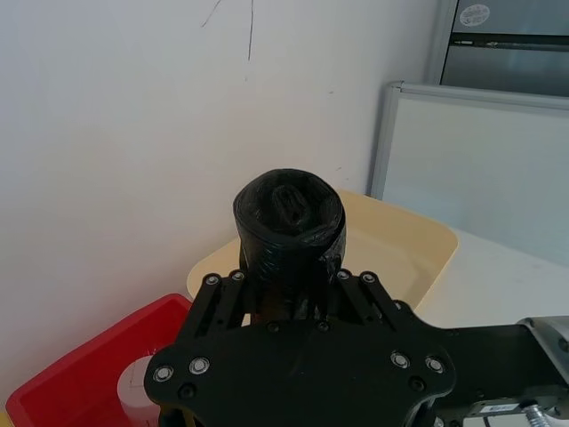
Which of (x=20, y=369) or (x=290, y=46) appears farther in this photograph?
(x=290, y=46)

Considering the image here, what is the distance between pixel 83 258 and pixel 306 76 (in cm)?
41.1

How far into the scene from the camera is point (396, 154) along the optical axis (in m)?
0.836

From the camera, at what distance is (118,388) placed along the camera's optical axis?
30.1cm

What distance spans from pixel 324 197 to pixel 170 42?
0.308 m

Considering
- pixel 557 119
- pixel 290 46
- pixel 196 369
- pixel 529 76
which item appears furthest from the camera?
pixel 529 76

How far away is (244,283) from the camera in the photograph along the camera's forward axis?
152 millimetres

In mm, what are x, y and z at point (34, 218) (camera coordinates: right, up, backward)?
(-234, -4, -325)

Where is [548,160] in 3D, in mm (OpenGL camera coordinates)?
(515, 105, -672)

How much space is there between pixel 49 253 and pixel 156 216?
122 mm

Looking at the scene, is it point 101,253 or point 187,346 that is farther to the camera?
point 101,253

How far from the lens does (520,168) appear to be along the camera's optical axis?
27.68 inches

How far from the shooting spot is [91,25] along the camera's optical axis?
0.302 metres

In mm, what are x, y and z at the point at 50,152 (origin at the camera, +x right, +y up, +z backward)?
(-212, 56, -315)

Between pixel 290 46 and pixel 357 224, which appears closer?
pixel 290 46

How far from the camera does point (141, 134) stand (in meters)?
0.379

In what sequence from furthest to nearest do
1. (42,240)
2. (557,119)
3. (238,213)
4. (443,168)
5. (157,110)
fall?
(443,168) > (557,119) > (157,110) > (42,240) > (238,213)

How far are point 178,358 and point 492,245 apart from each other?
79.0 centimetres

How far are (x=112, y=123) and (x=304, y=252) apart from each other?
0.988 feet

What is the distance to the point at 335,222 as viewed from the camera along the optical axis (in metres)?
0.139

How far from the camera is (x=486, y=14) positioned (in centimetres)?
90.0

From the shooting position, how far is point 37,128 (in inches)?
11.86

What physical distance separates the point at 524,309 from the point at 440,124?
404 millimetres
